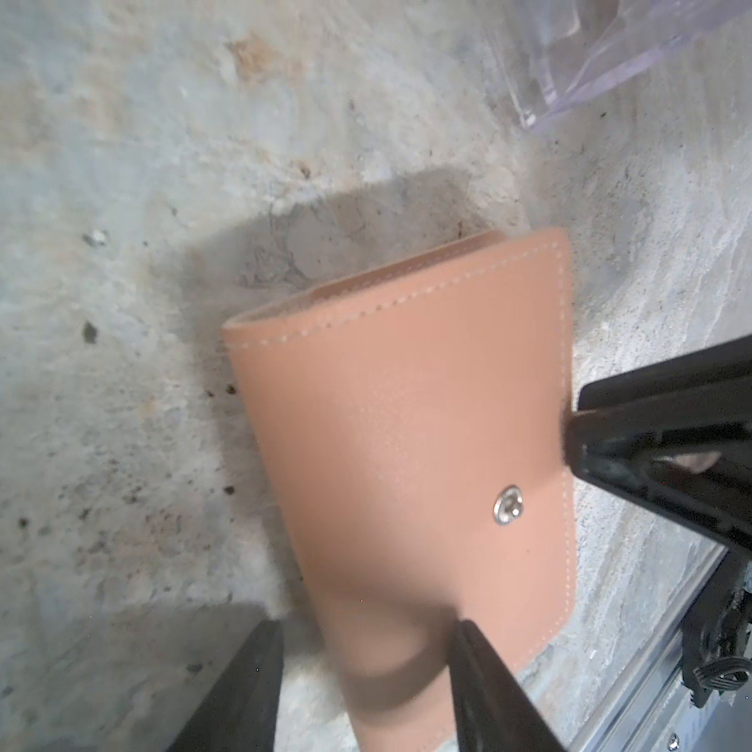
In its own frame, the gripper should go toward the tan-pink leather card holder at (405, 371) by 1 cm right and 6 cm up.
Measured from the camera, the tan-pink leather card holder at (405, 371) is 8 cm away.
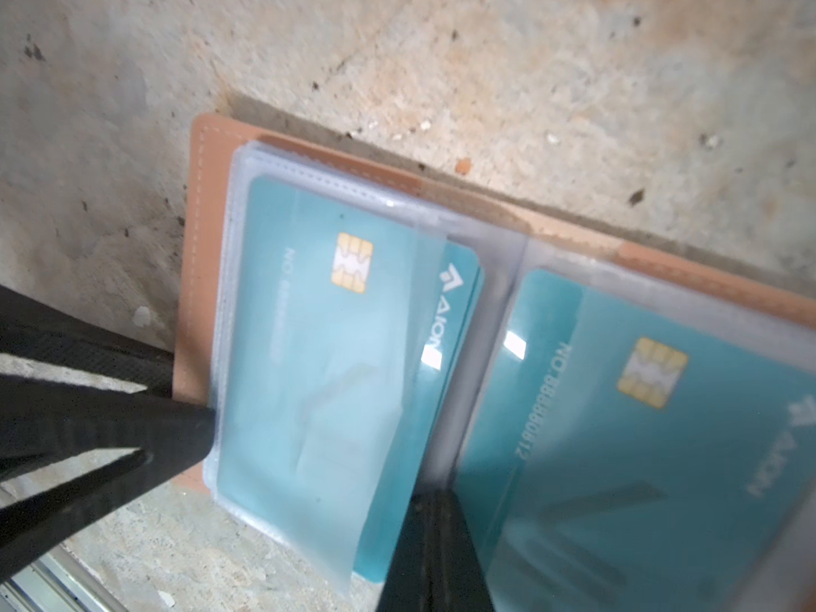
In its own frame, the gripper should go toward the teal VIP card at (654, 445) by 4 cm right and 3 cm up.
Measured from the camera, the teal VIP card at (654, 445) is 7 cm away.
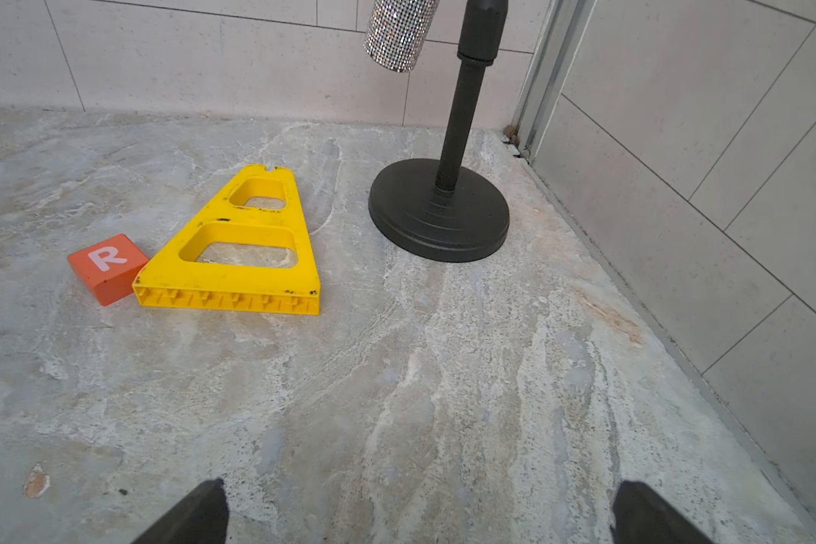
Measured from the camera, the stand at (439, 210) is 31 cm away.
